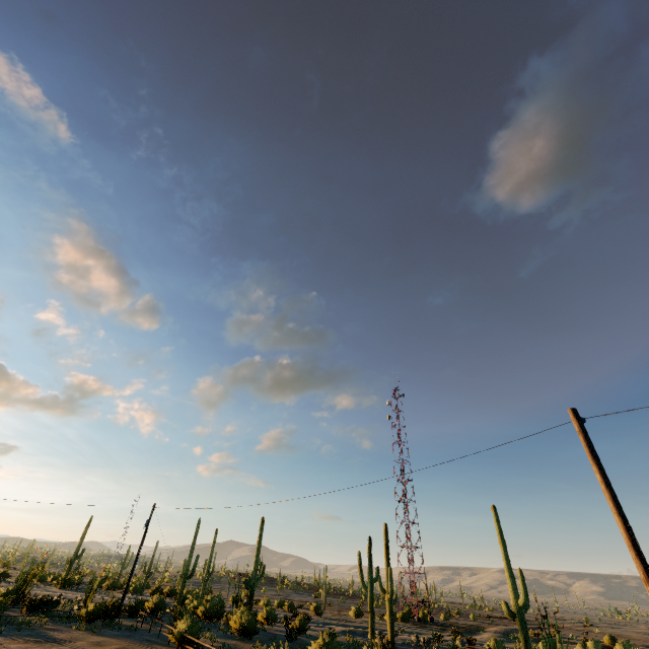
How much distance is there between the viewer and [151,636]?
23922 mm

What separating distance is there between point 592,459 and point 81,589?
3358 inches

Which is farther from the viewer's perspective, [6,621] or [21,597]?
[21,597]

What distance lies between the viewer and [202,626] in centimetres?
3053

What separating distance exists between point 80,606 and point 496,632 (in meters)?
76.6

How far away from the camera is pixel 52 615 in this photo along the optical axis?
2775 centimetres

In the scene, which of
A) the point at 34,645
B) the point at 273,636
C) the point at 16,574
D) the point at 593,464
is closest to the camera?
the point at 593,464

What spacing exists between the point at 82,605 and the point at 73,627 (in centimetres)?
1038

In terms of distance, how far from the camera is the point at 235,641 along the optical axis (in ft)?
82.7

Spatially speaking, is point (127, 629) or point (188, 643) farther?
point (127, 629)

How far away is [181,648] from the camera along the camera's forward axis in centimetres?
2023

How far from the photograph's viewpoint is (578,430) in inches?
324

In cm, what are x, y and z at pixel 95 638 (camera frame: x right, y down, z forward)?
(-1519, 2085, 2156)

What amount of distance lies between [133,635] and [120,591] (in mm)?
64230

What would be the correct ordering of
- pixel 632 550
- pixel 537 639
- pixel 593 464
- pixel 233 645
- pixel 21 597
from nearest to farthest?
pixel 632 550
pixel 593 464
pixel 233 645
pixel 21 597
pixel 537 639

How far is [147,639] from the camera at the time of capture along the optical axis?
22.9 metres

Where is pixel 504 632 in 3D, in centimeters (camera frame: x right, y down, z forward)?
(3782, 6467, 6819)

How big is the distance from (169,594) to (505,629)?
74103 mm

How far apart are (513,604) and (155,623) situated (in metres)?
29.9

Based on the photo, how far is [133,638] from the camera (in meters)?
22.7

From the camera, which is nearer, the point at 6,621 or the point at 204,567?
the point at 6,621

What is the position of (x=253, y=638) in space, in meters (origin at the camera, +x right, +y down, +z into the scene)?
(-5.98, 26.23, 27.12)

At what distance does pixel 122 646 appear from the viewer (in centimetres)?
2012
